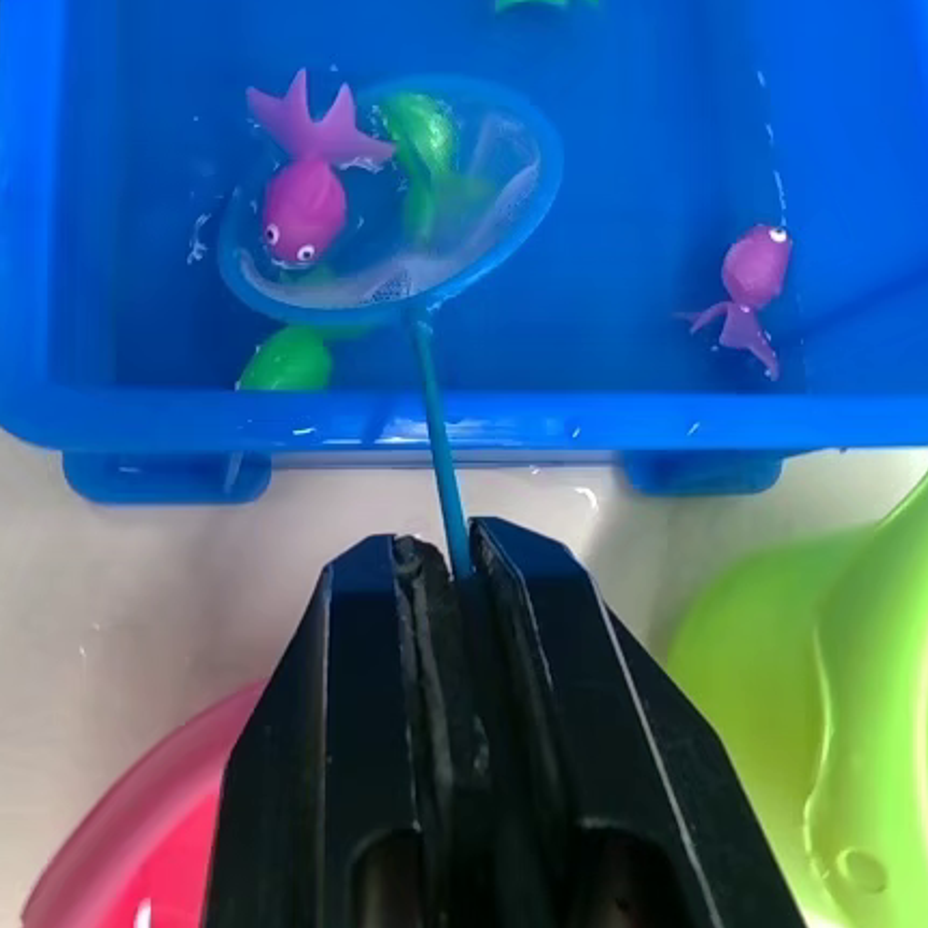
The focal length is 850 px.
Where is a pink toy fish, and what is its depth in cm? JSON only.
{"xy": [758, 259], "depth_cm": 21.3}
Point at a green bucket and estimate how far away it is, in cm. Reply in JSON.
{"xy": [881, 672], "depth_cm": 13.7}
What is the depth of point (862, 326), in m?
0.20
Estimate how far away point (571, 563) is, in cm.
7.7
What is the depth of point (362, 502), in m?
0.21
